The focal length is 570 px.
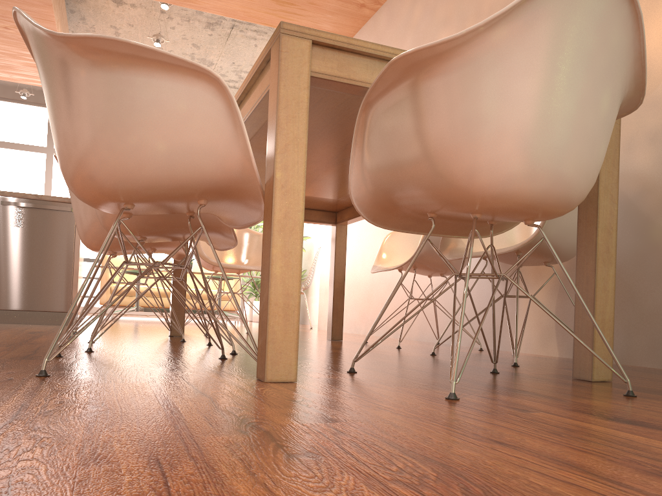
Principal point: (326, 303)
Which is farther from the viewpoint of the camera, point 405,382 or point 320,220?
point 320,220

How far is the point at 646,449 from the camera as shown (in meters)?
0.74

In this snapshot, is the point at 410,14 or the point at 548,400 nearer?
the point at 548,400

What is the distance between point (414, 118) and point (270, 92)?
0.34 meters

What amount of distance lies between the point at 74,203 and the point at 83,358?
4.13 feet

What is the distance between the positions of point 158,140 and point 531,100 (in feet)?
2.67

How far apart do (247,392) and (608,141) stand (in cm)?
100

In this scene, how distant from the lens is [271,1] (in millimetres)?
4840

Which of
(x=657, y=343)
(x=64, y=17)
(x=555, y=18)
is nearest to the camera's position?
(x=555, y=18)

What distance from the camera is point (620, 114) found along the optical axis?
4.82 ft

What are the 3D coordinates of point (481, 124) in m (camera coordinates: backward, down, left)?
(-1.19, -0.38, -0.32)

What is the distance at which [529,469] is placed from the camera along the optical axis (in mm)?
614

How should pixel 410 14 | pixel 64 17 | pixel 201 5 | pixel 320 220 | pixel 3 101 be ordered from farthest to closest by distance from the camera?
pixel 3 101 > pixel 64 17 > pixel 201 5 > pixel 410 14 > pixel 320 220

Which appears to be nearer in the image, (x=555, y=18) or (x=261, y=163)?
(x=555, y=18)

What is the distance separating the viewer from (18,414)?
79cm

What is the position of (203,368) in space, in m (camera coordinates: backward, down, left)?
(-1.51, 0.17, 0.33)

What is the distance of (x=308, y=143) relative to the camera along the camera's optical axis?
2104 millimetres

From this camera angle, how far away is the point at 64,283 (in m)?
3.99

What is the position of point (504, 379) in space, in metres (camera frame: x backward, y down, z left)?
(-1.57, 0.21, -0.49)

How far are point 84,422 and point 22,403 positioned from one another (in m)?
0.18

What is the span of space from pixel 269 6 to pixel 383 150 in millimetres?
4174

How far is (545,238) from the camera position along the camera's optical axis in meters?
1.39

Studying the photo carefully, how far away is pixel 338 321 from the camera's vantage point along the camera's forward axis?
3483 millimetres
